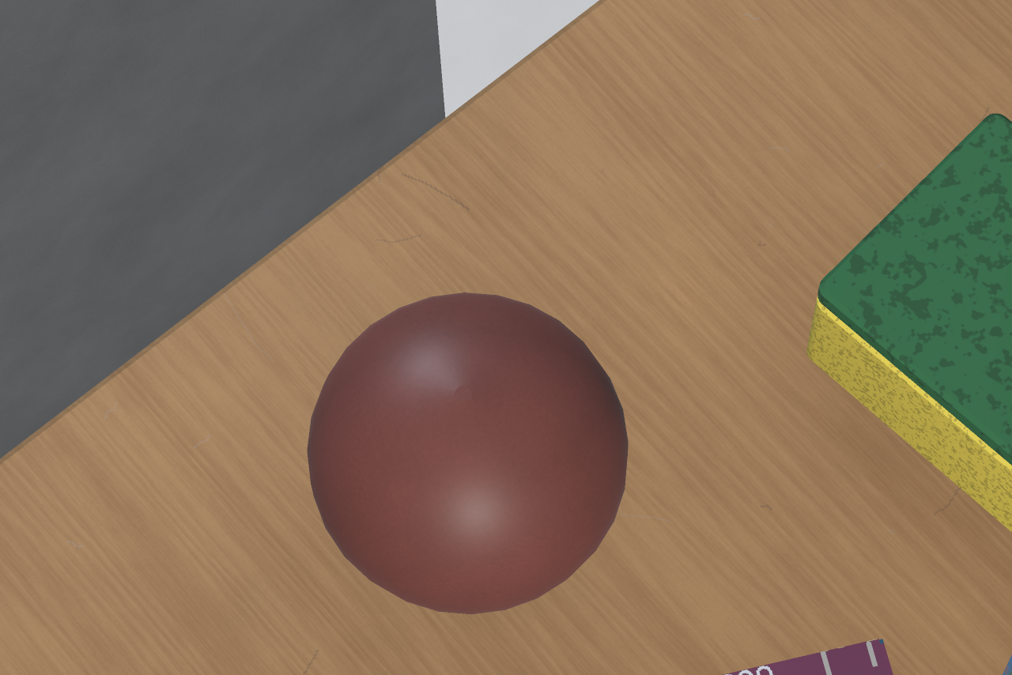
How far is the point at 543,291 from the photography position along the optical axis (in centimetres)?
67.4

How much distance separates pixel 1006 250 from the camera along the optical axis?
634 mm

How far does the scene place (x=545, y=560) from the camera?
0.60 metres

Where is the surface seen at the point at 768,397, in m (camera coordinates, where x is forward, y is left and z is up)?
(0.664, -0.058, -0.013)

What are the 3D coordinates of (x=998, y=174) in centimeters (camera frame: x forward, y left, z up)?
(64.1, -10.5, 3.5)

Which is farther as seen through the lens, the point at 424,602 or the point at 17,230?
the point at 17,230

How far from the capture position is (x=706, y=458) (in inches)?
25.92

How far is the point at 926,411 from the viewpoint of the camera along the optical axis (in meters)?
0.64

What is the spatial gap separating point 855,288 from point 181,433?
152 millimetres

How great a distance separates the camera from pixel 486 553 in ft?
1.96

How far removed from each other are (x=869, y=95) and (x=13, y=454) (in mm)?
211

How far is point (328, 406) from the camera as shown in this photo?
0.61 metres

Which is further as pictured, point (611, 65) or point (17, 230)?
point (17, 230)

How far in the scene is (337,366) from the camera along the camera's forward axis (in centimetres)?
61.6

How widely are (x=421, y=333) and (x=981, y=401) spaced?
4.64 inches

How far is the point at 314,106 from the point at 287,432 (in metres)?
0.56

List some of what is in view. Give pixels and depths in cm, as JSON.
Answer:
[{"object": "ball", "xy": [467, 453], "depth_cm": 59.1}]

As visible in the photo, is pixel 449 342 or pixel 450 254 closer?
pixel 449 342
